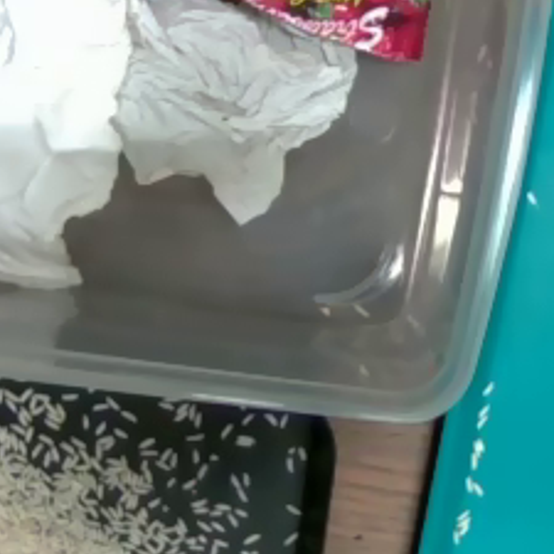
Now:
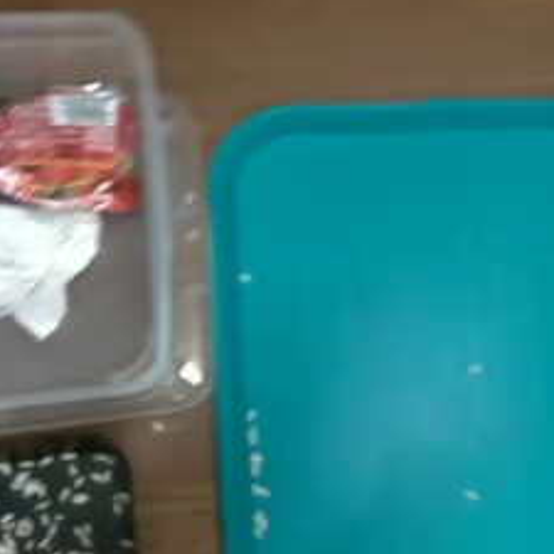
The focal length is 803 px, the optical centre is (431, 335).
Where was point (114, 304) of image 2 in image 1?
[347, 189]
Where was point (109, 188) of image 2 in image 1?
[384, 18]
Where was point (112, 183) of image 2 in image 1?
[390, 11]
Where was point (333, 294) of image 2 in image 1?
out of view
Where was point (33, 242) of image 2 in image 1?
[258, 77]
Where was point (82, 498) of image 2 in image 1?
[247, 441]
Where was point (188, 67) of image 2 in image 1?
out of view
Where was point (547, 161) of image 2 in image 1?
out of view
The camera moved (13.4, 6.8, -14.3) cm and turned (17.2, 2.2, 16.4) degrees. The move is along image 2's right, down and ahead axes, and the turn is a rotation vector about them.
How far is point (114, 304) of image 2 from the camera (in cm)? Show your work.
In image 1: (347, 189)
Lens distortion: small
Without the rotation = (347, 189) rotated by (-17.2, -2.2, -16.4) degrees = (313, 463)
Disparity in x = 313 - 114 = 199 px
Pixels from centre = 313 - 431 = -118 px
Depth = (focal length · move right - pixels from centre · move ahead) / disparity = (803 · 13.4 - (-118) · (-14.3)) / 199 = (10760.2 - 1687.4) / 199 = 9072.8 / 199 = 45.6 cm
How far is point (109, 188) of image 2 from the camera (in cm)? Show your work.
In image 1: (384, 18)
Lens distortion: small
Without the rotation = (384, 18) rotated by (-17.2, -2.2, -16.4) degrees = (308, 298)
Disparity in x = 308 - 109 = 199 px
Pixels from centre = 308 - 431 = -123 px
Depth = (focal length · move right - pixels from centre · move ahead) / disparity = (803 · 13.4 - (-123) · (-14.3)) / 199 = (10760.2 - 1758.9) / 199 = 9001.3 / 199 = 45.2 cm
